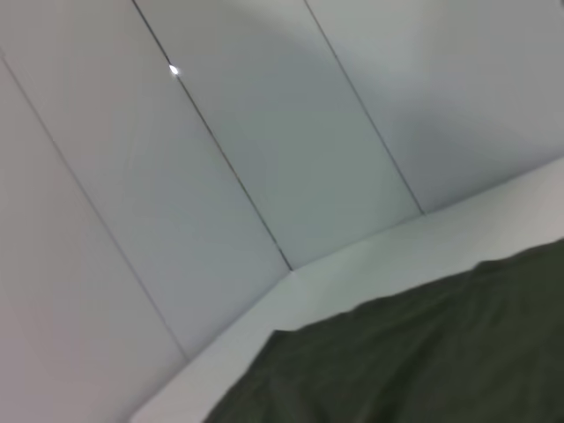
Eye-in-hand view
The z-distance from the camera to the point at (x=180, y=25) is 1.332 m.
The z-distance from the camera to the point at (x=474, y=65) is 1.004 m.
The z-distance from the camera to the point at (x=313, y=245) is 1.339 m.
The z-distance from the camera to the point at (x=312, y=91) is 1.203 m.
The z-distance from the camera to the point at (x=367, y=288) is 0.868 m.
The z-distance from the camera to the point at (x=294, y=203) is 1.329 m.
